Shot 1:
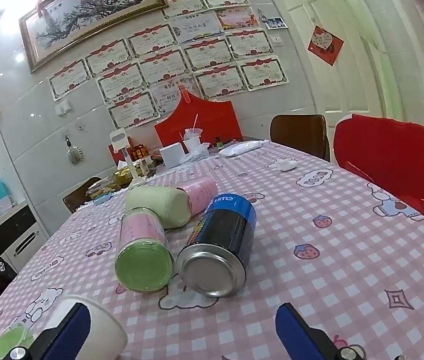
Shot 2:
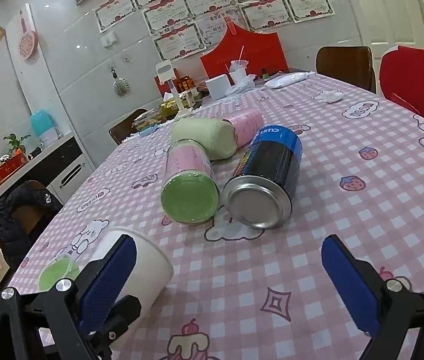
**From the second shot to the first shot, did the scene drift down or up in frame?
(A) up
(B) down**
B

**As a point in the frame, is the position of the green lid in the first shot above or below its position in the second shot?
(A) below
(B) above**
A

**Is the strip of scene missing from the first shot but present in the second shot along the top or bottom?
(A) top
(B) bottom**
B

